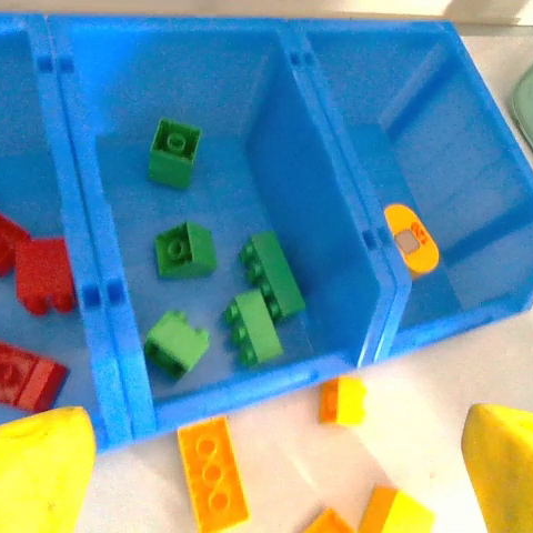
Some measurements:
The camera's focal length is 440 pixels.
Q1. Is the list [the green brick at (x=174, y=147), the small orange-yellow brick at (x=342, y=393)] already sorted by image x from largest to smallest, with x growing rightward?
A1. no

Q2. Which side of the gripper, from the camera's view, would a correct description put the small orange-yellow brick at (x=342, y=393) on, right or left?
A2. right

Q3. When the gripper slides sideways to push the green brick at (x=174, y=147), which side of the gripper leads, left or right, from the camera's view?
A3. left

